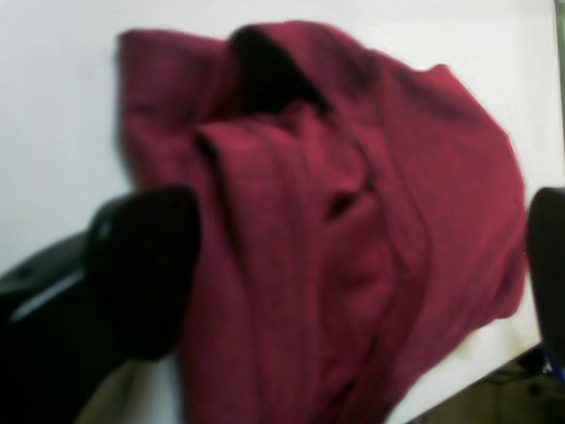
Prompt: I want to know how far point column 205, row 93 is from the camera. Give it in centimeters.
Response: 15.2 cm

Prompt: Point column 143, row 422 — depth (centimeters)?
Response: 13.6 cm

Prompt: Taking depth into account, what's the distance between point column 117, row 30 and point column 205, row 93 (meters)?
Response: 0.033 m

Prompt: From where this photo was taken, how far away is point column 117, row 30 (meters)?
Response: 0.154 m

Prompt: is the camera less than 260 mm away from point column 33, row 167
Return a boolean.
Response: true

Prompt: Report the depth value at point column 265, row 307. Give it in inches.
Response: 5.2 in

